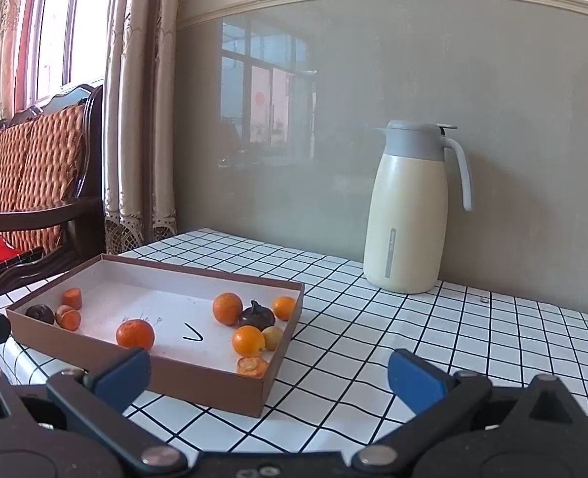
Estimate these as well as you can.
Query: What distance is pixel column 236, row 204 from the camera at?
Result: 87.5 cm
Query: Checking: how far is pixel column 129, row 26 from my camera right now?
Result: 73.6 cm
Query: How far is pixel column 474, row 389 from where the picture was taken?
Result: 7.9 cm
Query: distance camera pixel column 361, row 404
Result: 32.8 cm
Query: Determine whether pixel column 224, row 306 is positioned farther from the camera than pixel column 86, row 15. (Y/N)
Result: N
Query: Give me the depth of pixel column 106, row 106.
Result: 81.7 cm
